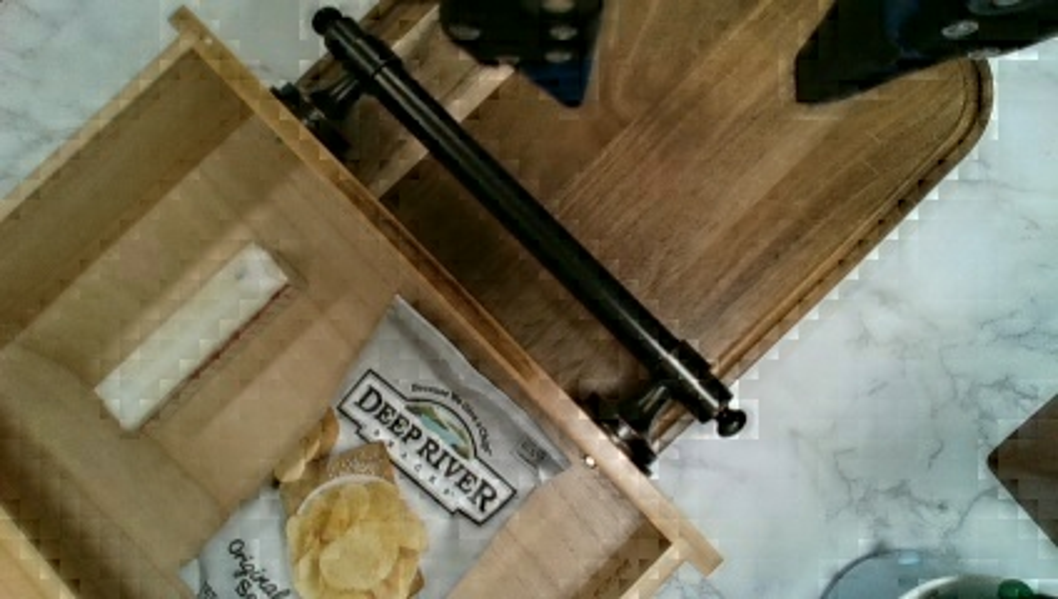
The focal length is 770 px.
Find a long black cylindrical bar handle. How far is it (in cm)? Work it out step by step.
Position in the image: (669, 358)
Opposite edges: (514, 235), (542, 207)
Size in the image = √((542 - 514)² + (235 - 207)²) = 40 px
True size ≈ 2.0 cm
Depth = focal length · true size / size in the image = 770 · 2.0 / 40 = 38.5 cm
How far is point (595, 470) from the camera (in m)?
0.421
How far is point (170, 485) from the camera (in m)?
0.434
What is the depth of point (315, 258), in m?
0.446
